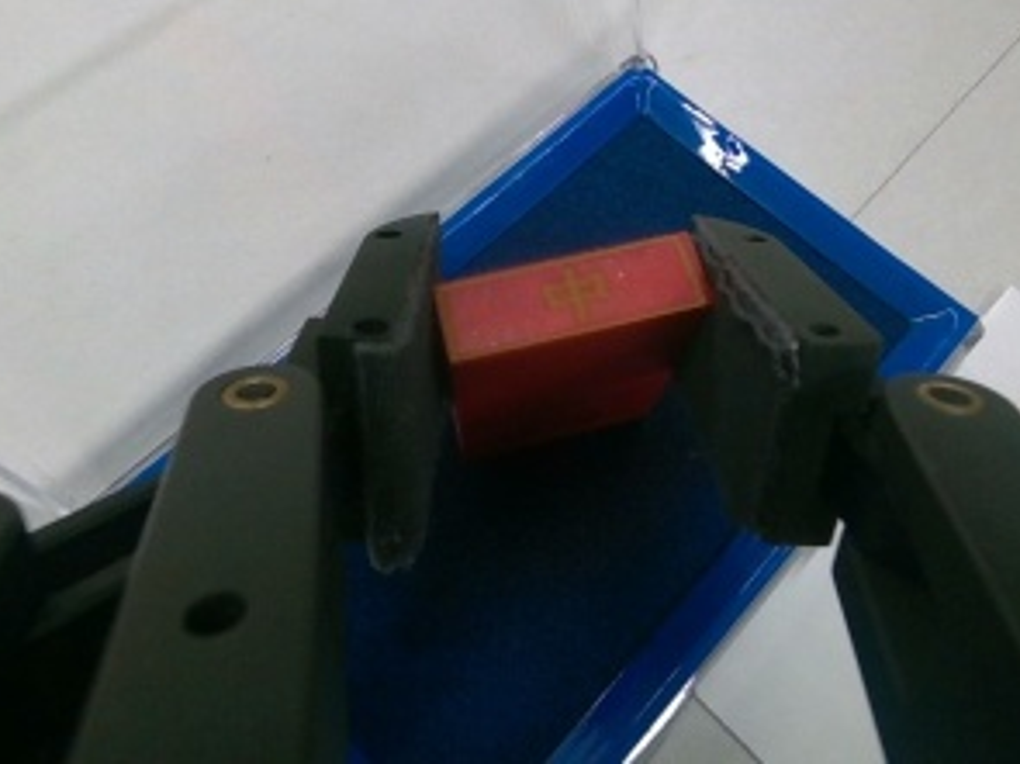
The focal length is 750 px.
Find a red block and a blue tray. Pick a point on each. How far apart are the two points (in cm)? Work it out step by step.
Red block: at (568, 340), depth ≈ 8.2 cm
Blue tray: at (814, 236), depth ≈ 14.3 cm
Gap in the image plane ≈ 5.5 cm
Depth gap = 14.3 - 8.2 = 6.1 cm
Straight-line distance = √(gap in the image plane² + depth gap²) = √(5.5² + 6.1²) = 8.2 cm
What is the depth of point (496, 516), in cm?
12.0
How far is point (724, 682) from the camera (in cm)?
12.4
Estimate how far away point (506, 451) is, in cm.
12.4
